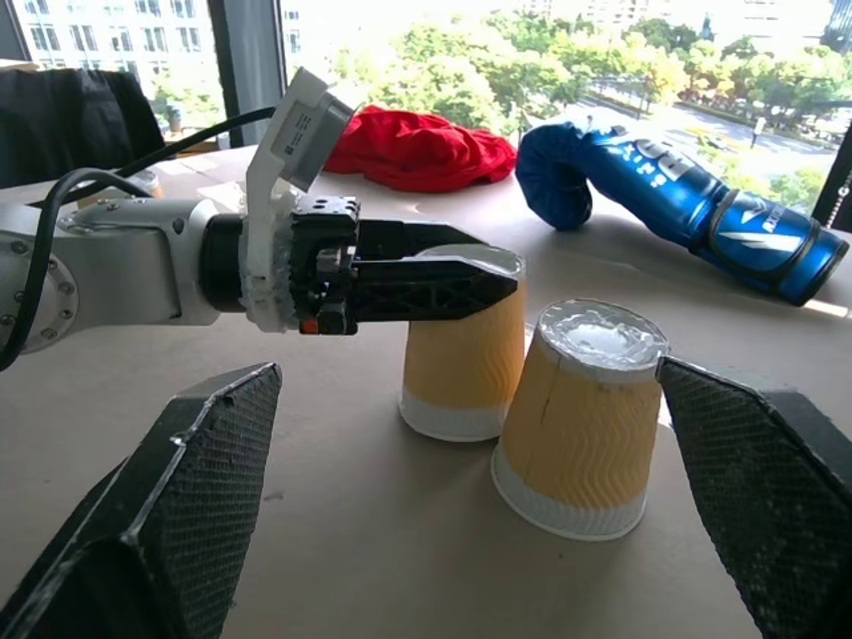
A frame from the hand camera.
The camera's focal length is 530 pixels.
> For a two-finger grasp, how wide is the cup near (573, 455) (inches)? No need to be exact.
Looks like 2 inches.
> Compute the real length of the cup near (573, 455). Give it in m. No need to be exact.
Around 0.10 meters long.
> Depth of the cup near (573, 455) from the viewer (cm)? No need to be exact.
Approximately 21 centimeters.
